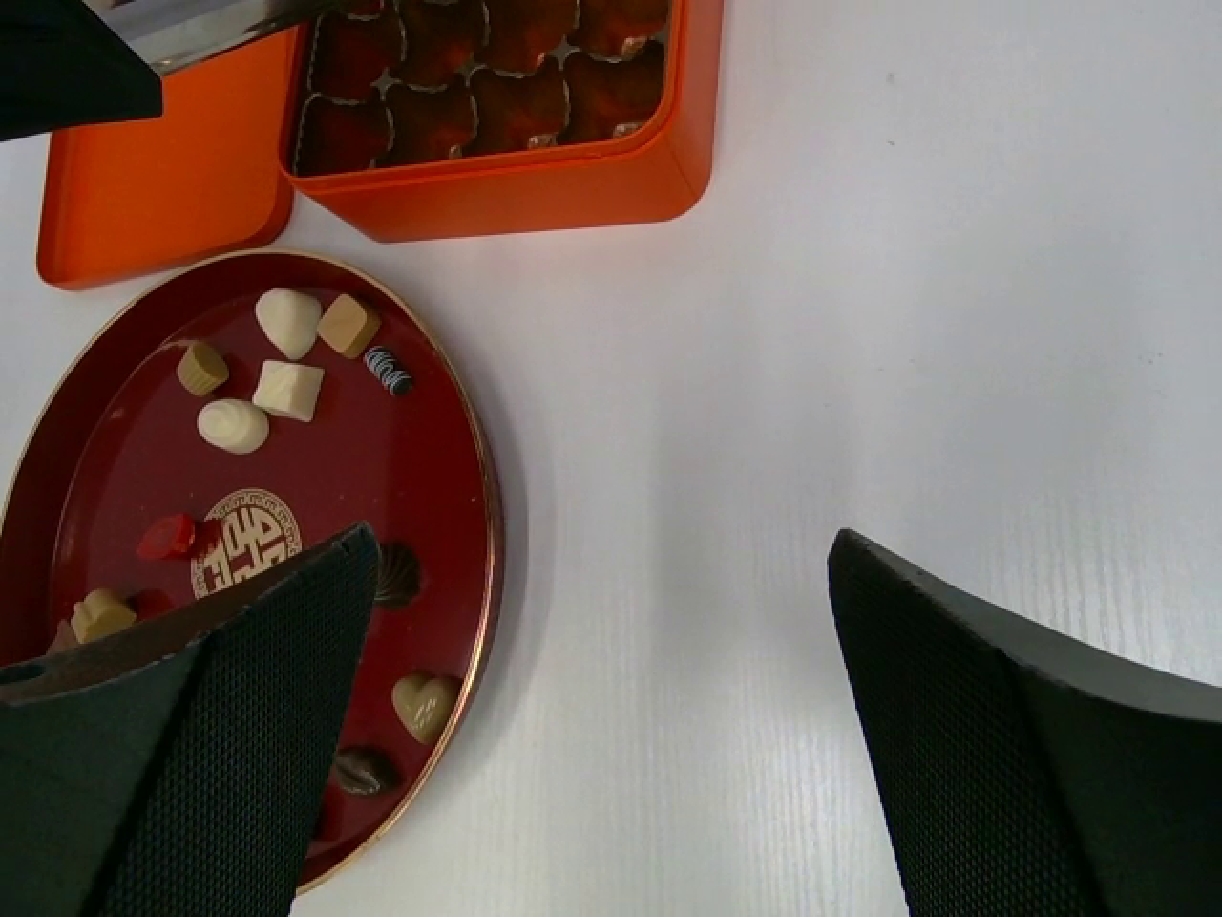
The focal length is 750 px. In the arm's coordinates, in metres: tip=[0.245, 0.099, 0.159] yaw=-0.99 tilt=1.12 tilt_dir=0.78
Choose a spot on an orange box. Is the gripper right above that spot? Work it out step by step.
Orange box: pixel (518, 191)
Where the gripper would land: (748, 580)
Error right in the picture: about -0.081 m
Error up in the picture: about 0.155 m
Picture right, in the arm's axes = (cos(yaw), sin(yaw)) = (cos(-0.99), sin(-0.99)) = (0.549, -0.836)
Picture up, in the arm's axes = (-sin(yaw), cos(yaw)) = (0.836, 0.549)
Move = error right * picture right + error up * picture up = -0.081 * (0.549, -0.836) + 0.155 * (0.836, 0.549) = (0.085, 0.153) m
New position = tip + move = (0.245, 0.099) + (0.085, 0.153) = (0.330, 0.252) m
Distance to move = sqrt(0.085^2 + 0.153^2) = 0.175 m
Lined up (within 0.02 m)? 0.175 >= 0.02, so no
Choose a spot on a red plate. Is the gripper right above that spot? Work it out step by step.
Red plate: pixel (115, 440)
Where the gripper would land: (748, 580)
Error right in the picture: about -0.348 m
Error up in the picture: about 0.078 m
Picture right, in the arm's axes = (cos(yaw), sin(yaw)) = (cos(-0.99), sin(-0.99)) = (0.549, -0.836)
Picture up, in the arm's axes = (-sin(yaw), cos(yaw)) = (0.836, 0.549)
Move = error right * picture right + error up * picture up = -0.348 * (0.549, -0.836) + 0.078 * (0.836, 0.549) = (-0.126, 0.334) m
New position = tip + move = (0.245, 0.099) + (-0.126, 0.334) = (0.119, 0.433) m
Distance to move = sqrt((-0.126)^2 + 0.334^2) = 0.357 m
Lined up (within 0.02 m)? 0.357 >= 0.02, so no
